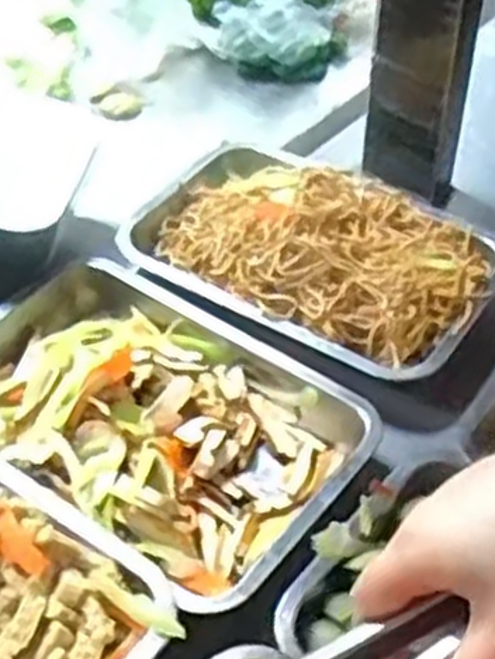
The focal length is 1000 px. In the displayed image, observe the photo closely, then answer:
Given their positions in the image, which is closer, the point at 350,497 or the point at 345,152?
the point at 350,497

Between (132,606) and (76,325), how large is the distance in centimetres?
24.7

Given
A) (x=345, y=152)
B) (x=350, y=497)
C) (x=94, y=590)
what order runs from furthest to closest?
(x=345, y=152)
(x=350, y=497)
(x=94, y=590)

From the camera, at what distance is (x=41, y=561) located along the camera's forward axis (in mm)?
611

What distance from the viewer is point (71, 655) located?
585mm

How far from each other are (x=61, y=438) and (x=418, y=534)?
1.191 ft

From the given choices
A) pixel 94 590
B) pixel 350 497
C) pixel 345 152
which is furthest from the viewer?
pixel 345 152

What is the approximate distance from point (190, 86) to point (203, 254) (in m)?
0.315

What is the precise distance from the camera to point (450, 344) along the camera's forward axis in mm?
762

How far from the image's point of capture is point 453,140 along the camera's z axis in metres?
0.914

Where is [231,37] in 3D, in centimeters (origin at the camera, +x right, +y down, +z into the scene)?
(-1.5, -29.1, 102.4)

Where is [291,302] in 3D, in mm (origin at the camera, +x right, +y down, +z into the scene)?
(34, -21, 773)

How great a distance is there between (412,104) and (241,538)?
0.440 m

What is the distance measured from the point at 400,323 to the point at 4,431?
30.4cm

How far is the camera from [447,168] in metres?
0.921

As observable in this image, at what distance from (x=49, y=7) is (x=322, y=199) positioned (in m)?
0.465

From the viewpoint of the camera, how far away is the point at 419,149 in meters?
0.922

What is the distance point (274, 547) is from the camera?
0.635 meters

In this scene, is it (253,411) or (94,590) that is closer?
(94,590)

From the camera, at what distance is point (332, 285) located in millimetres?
777

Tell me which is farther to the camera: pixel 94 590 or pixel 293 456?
pixel 293 456

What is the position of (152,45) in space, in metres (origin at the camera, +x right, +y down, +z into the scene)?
(-0.097, -0.292, 1.061)

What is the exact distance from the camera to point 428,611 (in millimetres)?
381
